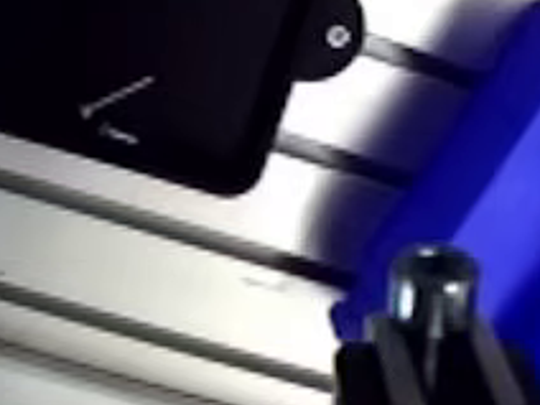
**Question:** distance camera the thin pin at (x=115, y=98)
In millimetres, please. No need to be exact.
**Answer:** 386 mm.

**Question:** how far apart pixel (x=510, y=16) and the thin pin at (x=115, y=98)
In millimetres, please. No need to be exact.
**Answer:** 166 mm.

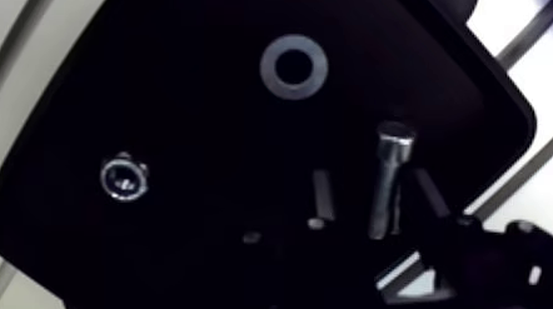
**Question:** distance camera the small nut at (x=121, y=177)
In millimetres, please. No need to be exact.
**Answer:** 179 mm.

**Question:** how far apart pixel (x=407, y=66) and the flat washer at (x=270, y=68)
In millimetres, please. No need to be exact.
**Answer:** 49 mm.

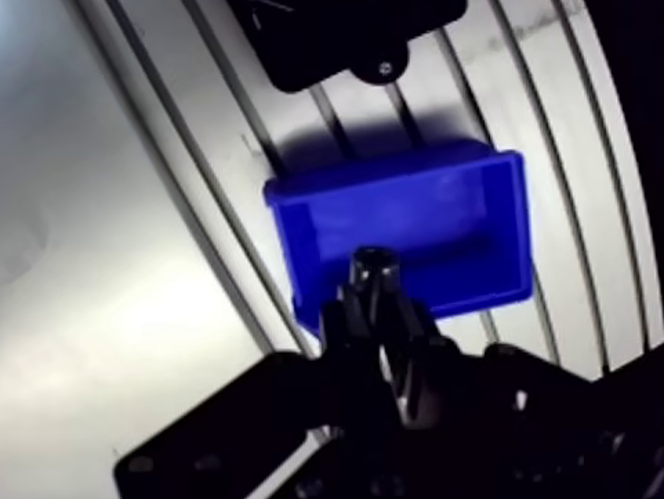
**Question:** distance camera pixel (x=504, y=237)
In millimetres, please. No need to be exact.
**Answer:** 368 mm.

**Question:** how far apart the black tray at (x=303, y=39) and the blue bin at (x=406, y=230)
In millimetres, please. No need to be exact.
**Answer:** 161 mm.

